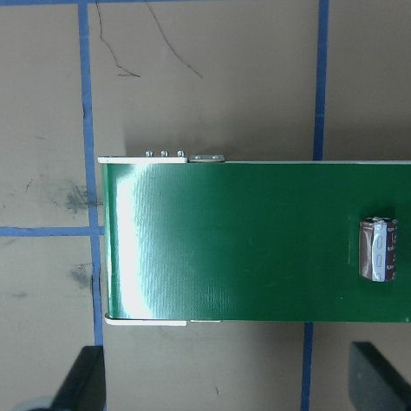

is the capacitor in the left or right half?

right

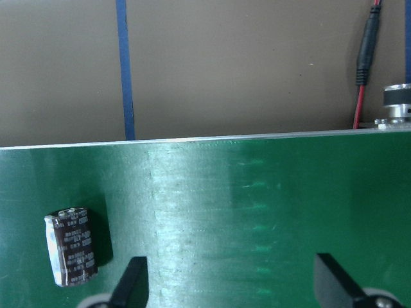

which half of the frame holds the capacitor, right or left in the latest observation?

left

